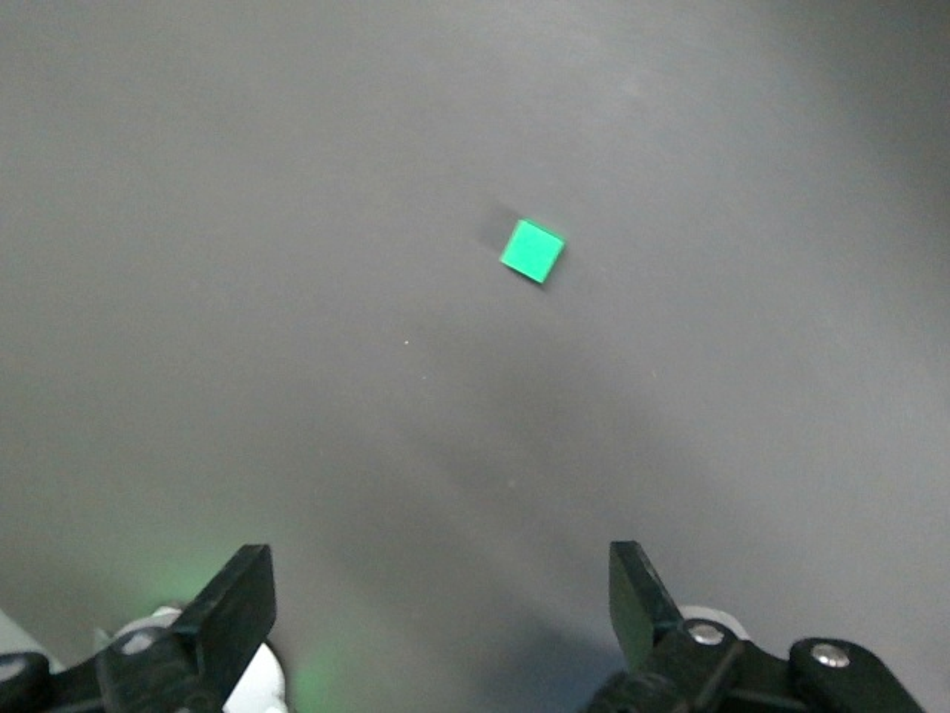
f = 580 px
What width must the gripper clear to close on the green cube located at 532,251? Roughly 3.8 cm.
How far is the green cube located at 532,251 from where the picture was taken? I'd estimate 43.3 cm.
